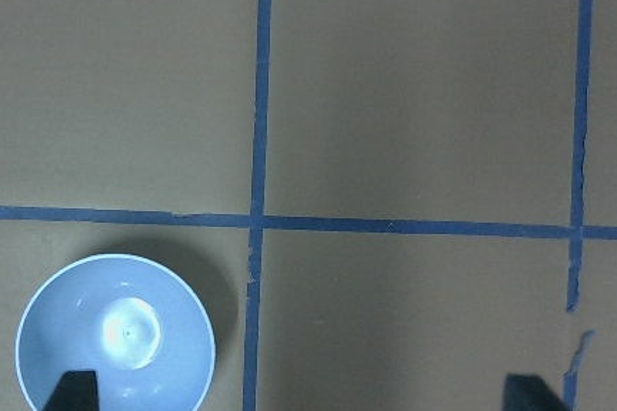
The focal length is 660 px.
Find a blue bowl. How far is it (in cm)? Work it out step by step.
Pixel: (113, 314)
Opposite edges: (30, 300), (202, 398)
Span in pixels = sqrt((202 - 30)^2 + (398 - 300)^2) = 198 px
Real span: about 13.7 cm
Depth = focal length * real span / span in pixels = 660 * 13.7 / 198 = 45.7 cm
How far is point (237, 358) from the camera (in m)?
0.51
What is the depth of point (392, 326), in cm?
50.2
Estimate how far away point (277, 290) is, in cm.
50.4
